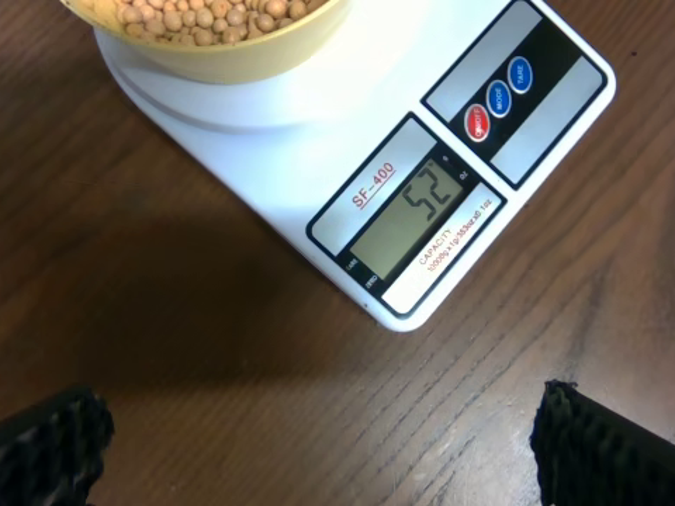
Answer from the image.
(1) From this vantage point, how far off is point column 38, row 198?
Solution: ~8.0 in.
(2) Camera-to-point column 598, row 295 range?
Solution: ~7.9 in.
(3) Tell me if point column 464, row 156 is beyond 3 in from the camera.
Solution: Yep.
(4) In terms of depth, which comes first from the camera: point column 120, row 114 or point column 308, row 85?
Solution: Point column 308, row 85.
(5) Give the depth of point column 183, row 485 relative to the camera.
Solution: ~7.3 in.
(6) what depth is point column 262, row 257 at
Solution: ~7.9 in.
